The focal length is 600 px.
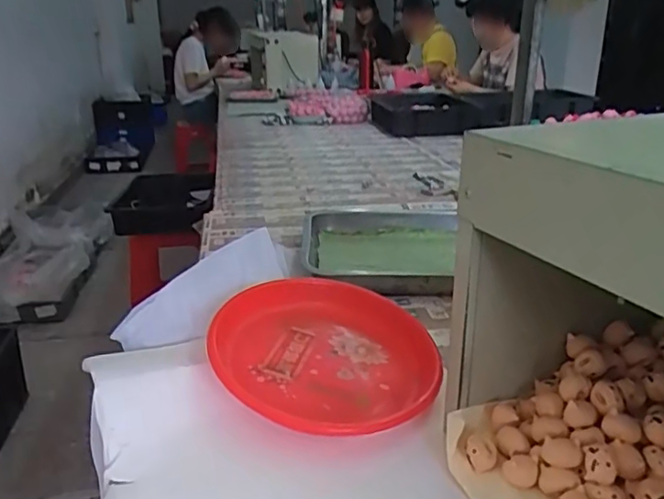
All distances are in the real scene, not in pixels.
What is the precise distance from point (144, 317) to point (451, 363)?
1.112ft

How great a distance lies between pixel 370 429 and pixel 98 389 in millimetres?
256

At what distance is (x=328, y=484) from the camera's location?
0.488 m

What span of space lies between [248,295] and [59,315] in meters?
1.985

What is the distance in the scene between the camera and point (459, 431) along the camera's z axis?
0.513 meters

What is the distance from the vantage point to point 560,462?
1.538 feet

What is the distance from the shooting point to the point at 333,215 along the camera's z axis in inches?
40.39

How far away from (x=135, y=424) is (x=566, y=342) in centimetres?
40.1

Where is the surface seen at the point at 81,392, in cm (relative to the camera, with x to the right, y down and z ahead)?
(-73.1, 41.6, 174.5)

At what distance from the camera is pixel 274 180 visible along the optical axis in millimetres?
1293

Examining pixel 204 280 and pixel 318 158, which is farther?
pixel 318 158

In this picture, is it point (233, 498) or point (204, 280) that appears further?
point (204, 280)

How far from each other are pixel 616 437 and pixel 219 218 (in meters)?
0.805

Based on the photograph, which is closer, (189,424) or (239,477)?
(239,477)

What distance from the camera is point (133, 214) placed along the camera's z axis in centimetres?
184.3

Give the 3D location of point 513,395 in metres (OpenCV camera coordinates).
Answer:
(0.167, 0.135, 0.552)

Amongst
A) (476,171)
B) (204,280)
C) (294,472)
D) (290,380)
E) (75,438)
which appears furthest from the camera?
(75,438)

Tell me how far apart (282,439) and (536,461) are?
21.4 cm

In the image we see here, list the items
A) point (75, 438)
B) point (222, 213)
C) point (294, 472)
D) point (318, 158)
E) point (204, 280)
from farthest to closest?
point (75, 438), point (318, 158), point (222, 213), point (204, 280), point (294, 472)

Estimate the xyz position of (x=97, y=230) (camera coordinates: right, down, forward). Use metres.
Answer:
(-1.091, -0.088, 2.789)

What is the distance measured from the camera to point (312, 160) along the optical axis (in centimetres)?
147.3

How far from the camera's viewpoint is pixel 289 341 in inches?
25.48

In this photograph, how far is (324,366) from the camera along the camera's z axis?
62.0 centimetres
